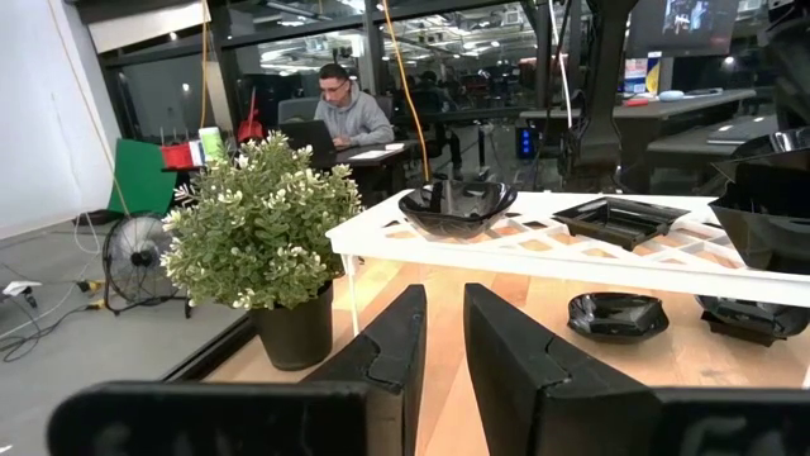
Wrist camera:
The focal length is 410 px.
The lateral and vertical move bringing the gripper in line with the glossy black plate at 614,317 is 19 centimetres right and 15 centimetres down.
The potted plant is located 24 centimetres from the end effector's fingertips.
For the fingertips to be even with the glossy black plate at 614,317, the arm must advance 24 centimetres.
